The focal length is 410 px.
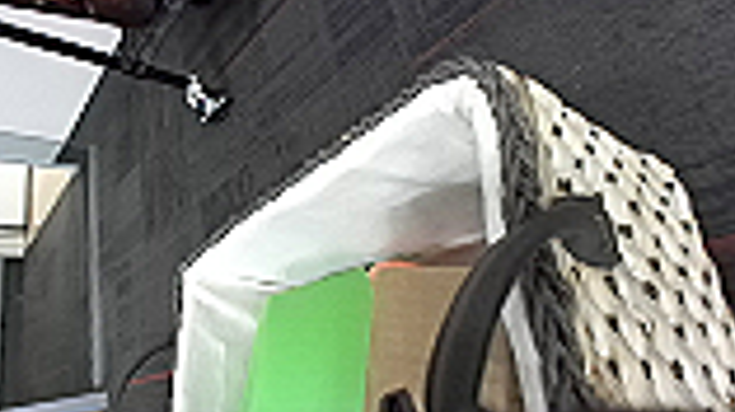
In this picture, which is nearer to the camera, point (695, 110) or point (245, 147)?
point (695, 110)

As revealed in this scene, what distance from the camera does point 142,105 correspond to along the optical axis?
130.1 cm

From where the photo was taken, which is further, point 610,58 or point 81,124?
point 81,124

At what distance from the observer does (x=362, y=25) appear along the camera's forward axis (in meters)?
0.635

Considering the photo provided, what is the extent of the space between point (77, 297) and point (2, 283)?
133.6cm

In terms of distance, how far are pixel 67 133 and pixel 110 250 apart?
47.0 centimetres

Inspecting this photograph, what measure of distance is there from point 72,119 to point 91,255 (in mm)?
512

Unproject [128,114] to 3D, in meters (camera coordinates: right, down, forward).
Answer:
(-0.839, -0.321, 1.401)

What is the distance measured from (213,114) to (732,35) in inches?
32.78

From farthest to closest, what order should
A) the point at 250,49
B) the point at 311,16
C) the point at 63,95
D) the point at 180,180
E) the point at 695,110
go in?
the point at 63,95, the point at 180,180, the point at 250,49, the point at 311,16, the point at 695,110

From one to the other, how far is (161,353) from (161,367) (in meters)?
0.036

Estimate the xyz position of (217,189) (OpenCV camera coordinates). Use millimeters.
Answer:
(-343, -37, 921)

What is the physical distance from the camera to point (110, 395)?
4.217ft

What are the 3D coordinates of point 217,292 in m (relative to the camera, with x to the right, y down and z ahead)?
(-0.161, 0.093, 0.430)

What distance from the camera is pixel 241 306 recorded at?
444 mm

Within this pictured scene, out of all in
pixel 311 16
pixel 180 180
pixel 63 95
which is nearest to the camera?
pixel 311 16

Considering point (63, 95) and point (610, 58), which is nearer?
point (610, 58)

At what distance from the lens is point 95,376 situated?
1.362 metres

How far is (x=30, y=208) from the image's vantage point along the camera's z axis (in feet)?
8.228

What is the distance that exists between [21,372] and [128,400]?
1.810 meters

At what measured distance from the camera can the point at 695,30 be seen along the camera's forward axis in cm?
35.6

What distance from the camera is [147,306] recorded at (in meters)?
1.170

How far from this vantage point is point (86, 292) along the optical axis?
59.59 inches
